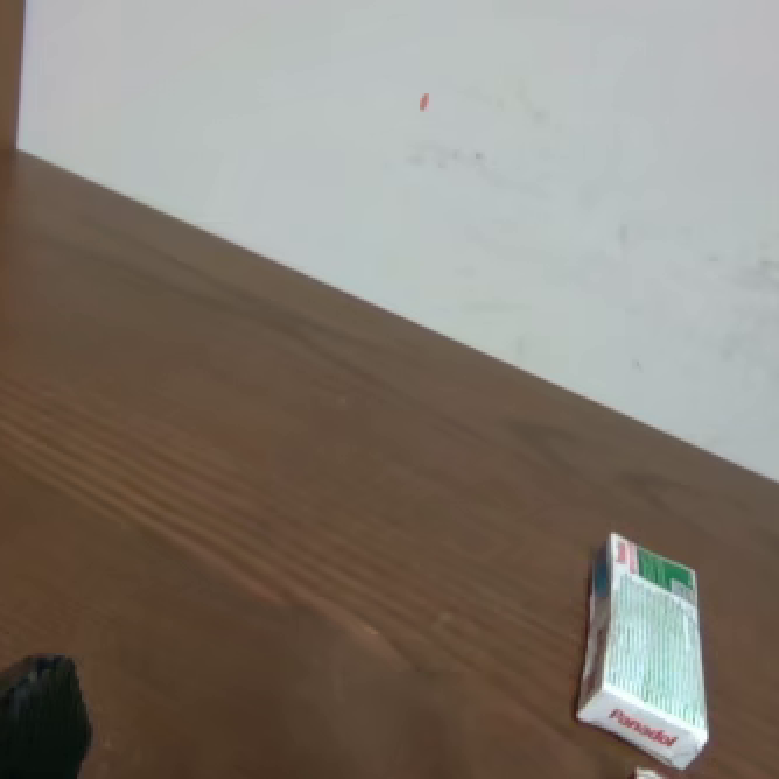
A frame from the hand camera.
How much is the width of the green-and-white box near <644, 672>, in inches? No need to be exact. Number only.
2

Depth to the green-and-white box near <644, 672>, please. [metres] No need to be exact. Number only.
0.32

